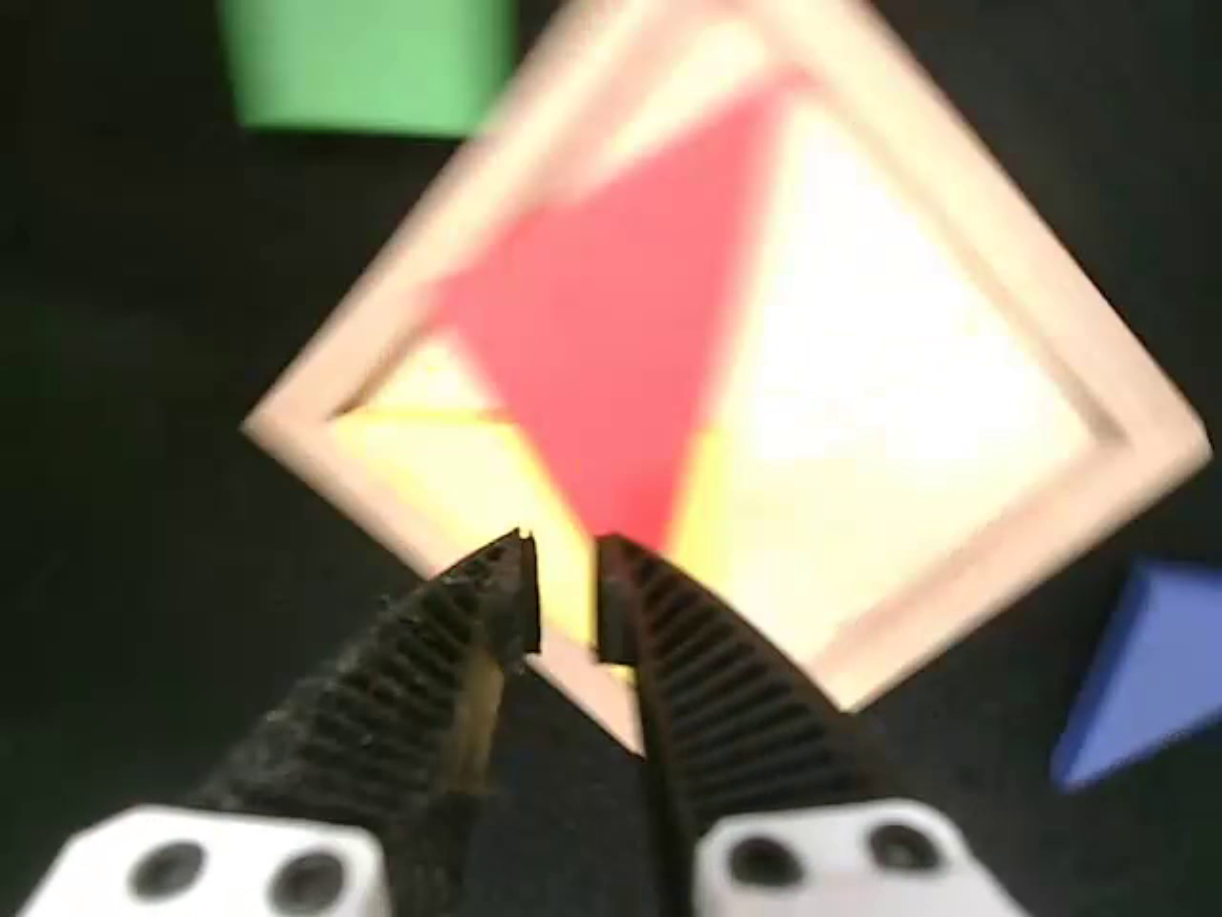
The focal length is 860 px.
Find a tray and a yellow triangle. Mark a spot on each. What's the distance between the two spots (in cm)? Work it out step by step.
Tray: pixel (993, 287), depth ≈ 15.2 cm
Yellow triangle: pixel (449, 480), depth ≈ 16.3 cm
Gap in the image plane ≈ 10.3 cm
Depth gap = 16.3 − 15.2 = 1.1 cm
Distance = √(gap in the image plane² + depth gap²) = √(10.3² + 1.1²) = 10.4 cm
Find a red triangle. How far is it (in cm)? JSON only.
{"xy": [611, 325], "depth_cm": 15.4}
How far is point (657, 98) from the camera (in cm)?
14.2
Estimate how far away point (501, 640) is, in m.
0.115
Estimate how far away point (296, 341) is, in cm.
15.6
